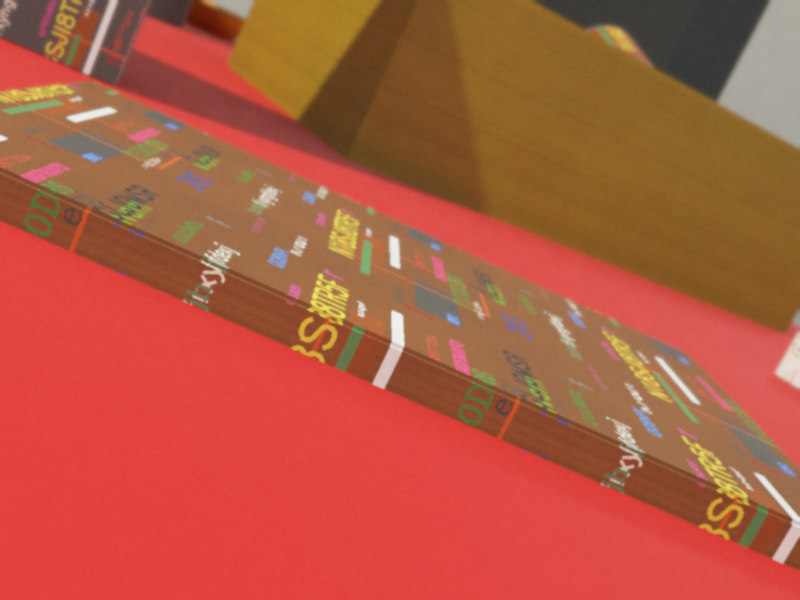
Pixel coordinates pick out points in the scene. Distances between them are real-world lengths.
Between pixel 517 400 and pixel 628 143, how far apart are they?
448mm

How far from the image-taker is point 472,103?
1.932 ft

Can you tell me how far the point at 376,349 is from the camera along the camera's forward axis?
0.221 m

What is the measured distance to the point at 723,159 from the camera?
0.677m

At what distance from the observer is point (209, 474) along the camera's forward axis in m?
0.150

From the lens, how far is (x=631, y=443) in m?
0.231

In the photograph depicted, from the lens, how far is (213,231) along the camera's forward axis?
0.241 metres

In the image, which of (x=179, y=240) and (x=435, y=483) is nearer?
(x=435, y=483)

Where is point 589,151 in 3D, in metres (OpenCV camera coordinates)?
(0.115, -0.090, 0.633)

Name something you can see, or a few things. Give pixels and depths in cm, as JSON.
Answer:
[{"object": "bowl", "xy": [215, 20], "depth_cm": 100.0}]

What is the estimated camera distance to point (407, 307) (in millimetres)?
257

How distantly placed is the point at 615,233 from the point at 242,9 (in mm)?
3662

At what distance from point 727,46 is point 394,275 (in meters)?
2.261

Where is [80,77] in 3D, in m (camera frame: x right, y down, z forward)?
(-0.131, -0.091, 0.429)

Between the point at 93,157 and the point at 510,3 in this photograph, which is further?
the point at 510,3

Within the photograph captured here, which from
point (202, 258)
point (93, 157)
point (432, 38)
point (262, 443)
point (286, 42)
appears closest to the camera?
point (262, 443)

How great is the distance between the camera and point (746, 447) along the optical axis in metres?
0.281

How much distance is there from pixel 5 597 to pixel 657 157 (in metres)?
0.597
